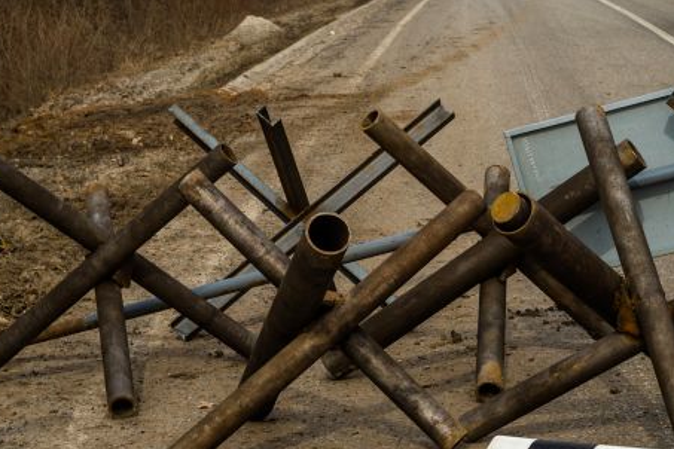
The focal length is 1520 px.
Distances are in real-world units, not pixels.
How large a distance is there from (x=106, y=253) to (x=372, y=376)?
4.36 ft

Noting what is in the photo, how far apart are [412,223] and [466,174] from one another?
1.54 meters

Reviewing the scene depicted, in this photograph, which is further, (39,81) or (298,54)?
(298,54)

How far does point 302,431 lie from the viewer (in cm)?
529

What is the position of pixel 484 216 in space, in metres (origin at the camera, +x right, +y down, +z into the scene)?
(0.51, -0.03, 5.19)

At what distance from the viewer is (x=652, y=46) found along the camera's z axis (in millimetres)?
18272

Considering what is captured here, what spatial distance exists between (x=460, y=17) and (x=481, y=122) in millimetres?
14020

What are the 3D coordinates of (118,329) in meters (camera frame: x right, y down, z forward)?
(-0.82, 0.40, 5.75)

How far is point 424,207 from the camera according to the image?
9.05 m

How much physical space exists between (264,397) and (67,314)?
227 cm

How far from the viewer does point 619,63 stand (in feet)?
53.7

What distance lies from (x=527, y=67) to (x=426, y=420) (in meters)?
12.1

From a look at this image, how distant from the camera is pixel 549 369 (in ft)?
16.3

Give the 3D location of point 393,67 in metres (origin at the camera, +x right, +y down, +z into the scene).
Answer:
(0.65, -1.81, 17.46)

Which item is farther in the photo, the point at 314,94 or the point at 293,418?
the point at 314,94

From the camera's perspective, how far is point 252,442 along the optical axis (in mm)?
5201

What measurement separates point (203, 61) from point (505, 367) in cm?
1403

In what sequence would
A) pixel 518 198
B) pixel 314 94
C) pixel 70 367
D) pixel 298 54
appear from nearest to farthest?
pixel 518 198, pixel 70 367, pixel 314 94, pixel 298 54

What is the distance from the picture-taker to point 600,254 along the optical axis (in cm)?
577

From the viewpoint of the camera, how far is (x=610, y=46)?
60.5 ft

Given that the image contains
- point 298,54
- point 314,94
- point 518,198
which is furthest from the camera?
point 298,54

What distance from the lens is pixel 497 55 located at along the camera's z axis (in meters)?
18.2
